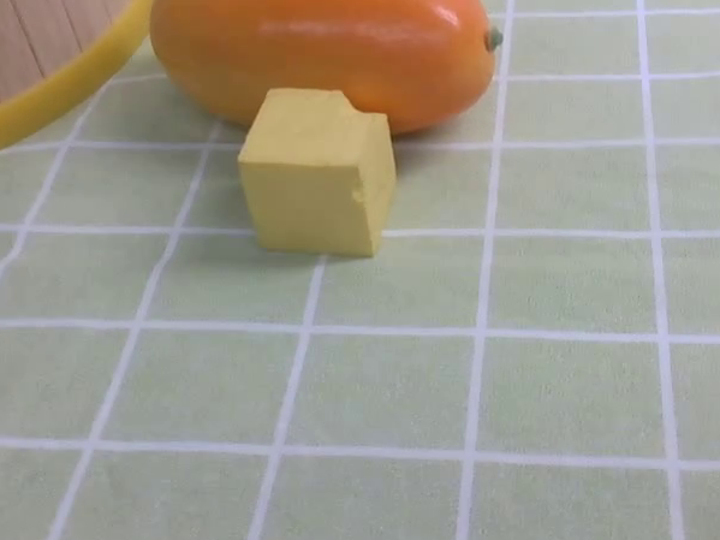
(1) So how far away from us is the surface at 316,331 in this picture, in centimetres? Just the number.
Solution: 30.0
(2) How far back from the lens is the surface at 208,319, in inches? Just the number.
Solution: 12.1
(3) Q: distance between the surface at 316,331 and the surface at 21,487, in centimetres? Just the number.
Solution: 8.4
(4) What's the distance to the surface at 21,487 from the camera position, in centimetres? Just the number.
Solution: 27.7
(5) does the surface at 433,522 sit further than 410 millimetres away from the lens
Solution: no
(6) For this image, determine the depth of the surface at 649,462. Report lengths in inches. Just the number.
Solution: 10.1
